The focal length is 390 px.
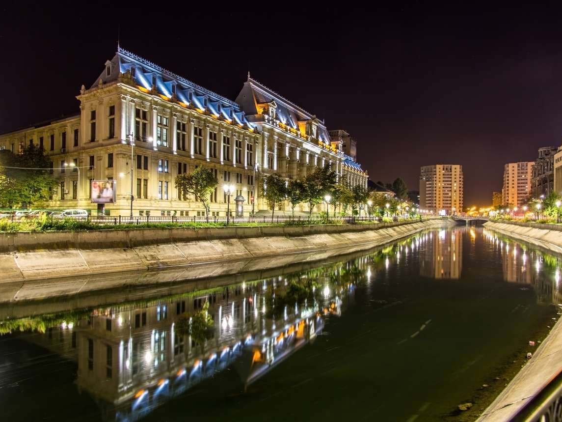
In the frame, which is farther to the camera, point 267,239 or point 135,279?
point 267,239

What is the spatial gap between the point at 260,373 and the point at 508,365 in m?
7.54

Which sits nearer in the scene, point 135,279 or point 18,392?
point 18,392

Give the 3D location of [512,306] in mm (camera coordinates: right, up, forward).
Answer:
(12090, -4972, 20508)

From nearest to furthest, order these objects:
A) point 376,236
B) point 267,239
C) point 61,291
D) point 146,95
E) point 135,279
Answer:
point 61,291 < point 135,279 < point 267,239 < point 146,95 < point 376,236

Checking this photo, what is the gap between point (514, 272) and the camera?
32625 mm

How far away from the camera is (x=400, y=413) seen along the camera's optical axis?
919 centimetres

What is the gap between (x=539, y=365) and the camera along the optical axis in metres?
10.7

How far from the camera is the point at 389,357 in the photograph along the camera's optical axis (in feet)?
41.8

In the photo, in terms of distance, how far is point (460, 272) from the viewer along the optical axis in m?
33.5

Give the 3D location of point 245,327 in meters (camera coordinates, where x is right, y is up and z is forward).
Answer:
(-1.50, -4.92, 16.45)

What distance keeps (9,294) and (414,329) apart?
67.3ft

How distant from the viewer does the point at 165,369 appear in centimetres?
1174

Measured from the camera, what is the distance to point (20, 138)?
6963cm

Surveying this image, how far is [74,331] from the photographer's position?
15.5 meters

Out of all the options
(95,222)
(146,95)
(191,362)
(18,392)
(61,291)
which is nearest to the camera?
(18,392)

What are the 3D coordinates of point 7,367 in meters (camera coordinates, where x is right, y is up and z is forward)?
(-8.29, -4.74, 11.64)

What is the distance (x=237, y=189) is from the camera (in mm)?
76310

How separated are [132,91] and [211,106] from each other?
21.5 m

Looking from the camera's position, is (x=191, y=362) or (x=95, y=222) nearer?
(x=191, y=362)

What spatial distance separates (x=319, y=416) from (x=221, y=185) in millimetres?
63364

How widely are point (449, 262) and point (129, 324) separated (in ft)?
110

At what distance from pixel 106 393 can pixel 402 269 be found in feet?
93.3
